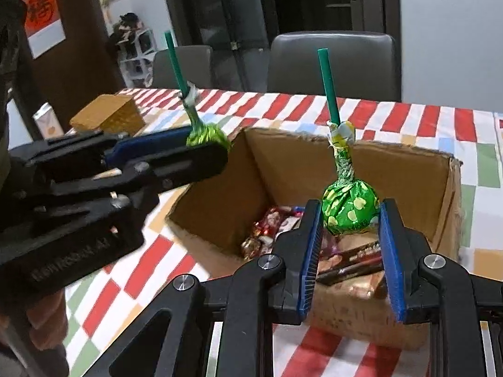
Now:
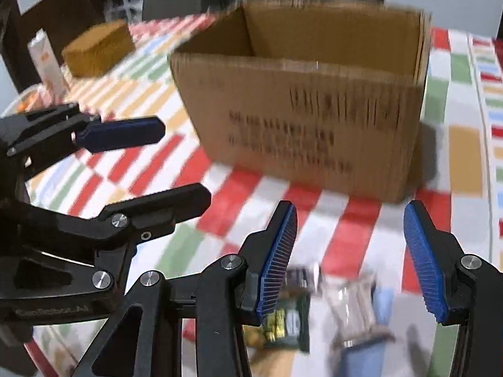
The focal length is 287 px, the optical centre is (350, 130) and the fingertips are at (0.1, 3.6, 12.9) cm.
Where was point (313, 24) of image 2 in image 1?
[327, 157]
